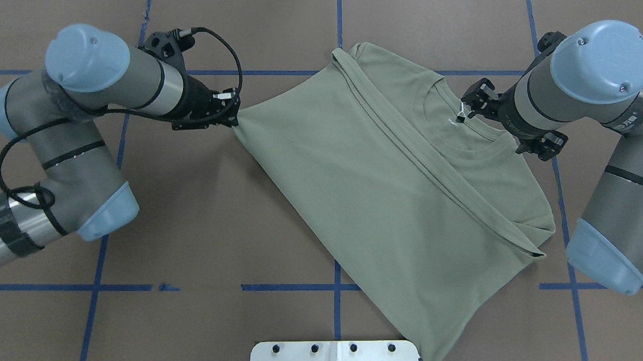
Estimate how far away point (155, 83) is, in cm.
57.2
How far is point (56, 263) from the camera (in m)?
0.76
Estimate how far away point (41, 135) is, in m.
0.53
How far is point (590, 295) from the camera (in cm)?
75.9
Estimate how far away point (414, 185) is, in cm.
81.3
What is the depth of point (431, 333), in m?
0.71
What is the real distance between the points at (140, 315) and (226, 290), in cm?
14.1
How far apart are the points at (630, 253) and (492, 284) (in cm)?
34.5
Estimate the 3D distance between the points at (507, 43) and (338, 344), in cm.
65.5
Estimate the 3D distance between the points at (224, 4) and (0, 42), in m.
0.45
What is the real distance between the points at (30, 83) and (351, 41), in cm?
55.7
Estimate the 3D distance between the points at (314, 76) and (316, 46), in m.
0.08
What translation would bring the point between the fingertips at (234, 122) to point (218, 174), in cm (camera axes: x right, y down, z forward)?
-3.3, 9.4, 1.8
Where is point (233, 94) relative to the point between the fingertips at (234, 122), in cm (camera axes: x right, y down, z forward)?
2.3, -4.4, -9.5
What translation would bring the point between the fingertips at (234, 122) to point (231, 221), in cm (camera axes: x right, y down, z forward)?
-0.2, 17.4, -1.2
